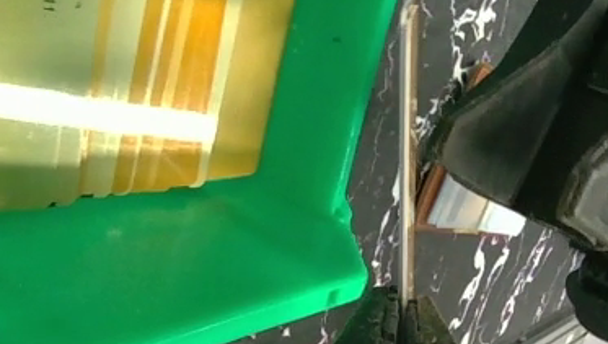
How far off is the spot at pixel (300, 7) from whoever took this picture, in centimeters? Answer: 26.5
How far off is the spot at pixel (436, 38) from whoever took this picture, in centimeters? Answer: 35.9
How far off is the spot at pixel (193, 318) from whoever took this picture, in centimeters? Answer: 18.7
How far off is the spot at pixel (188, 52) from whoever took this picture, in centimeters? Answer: 23.4
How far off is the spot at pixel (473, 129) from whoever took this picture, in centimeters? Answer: 19.2
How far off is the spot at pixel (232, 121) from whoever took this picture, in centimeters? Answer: 26.5
